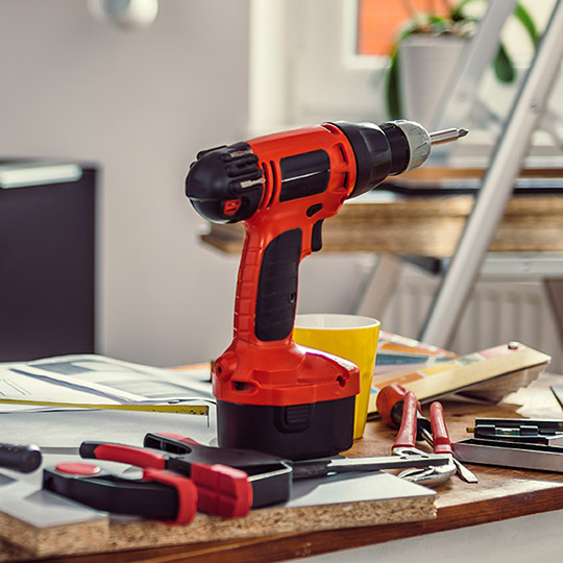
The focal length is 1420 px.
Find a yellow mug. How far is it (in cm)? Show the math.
Location: (345, 346)
Endpoints: (324, 313), (363, 434)
Apparent size = sqrt((363 - 324)**2 + (434 - 313)**2) = 127 px
Physical size ~ 10.3 cm
Distance from the camera = focal length * physical size / apparent size = 1420 * 10.3 / 127 = 115.2 cm
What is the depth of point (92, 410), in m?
1.180
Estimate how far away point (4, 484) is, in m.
0.947
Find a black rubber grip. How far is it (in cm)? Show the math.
Location: (278, 287)
Endpoints: (269, 341), (288, 230)
Apparent size = sqrt((288 - 269)**2 + (341 - 230)**2) = 113 px
Physical size ~ 8.2 cm
Distance from the camera = focal length * physical size / apparent size = 1420 * 8.2 / 113 = 103.0 cm
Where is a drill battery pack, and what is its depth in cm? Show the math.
Location: (288, 427)
Endpoints: (217, 426), (352, 429)
Apparent size = sqrt((352 - 217)**2 + (429 - 426)**2) = 135 px
Physical size ~ 9.8 cm
Distance from the camera = focal length * physical size / apparent size = 1420 * 9.8 / 135 = 103.1 cm
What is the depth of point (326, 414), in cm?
104.1
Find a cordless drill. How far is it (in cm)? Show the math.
Location: (267, 276)
Endpoints: (267, 451), (314, 126)
Apparent size = sqrt((314 - 267)**2 + (451 - 126)**2) = 328 px
Physical size ~ 23.9 cm
Distance from the camera = focal length * physical size / apparent size = 1420 * 23.9 / 328 = 103.5 cm
